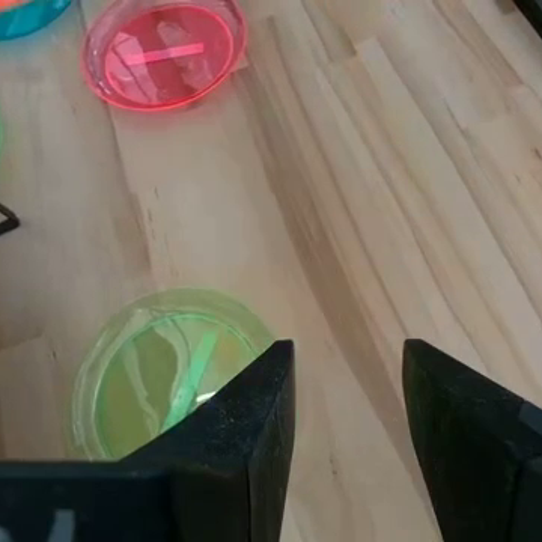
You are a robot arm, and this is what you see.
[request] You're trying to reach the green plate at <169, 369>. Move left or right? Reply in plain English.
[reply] With respect to the fingers, the green plate at <169, 369> is located on the left.
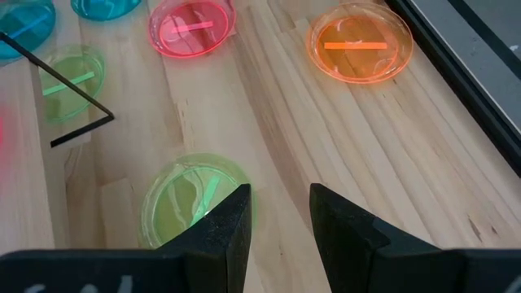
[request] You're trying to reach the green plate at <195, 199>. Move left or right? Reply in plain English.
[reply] With respect to the fingers, the green plate at <195, 199> is located on the left.
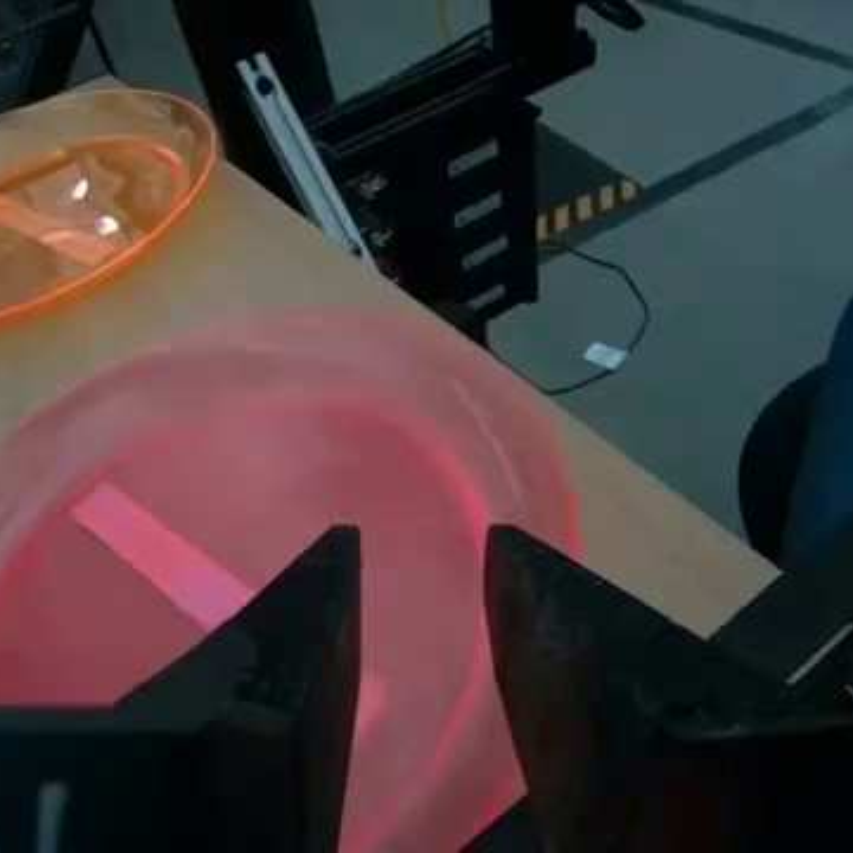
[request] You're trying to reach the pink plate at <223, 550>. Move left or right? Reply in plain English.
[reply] With respect to the fingers, the pink plate at <223, 550> is located on the left.
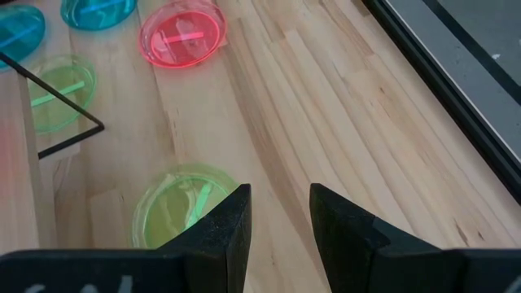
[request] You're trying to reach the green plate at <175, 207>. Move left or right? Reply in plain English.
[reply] With respect to the fingers, the green plate at <175, 207> is located on the left.
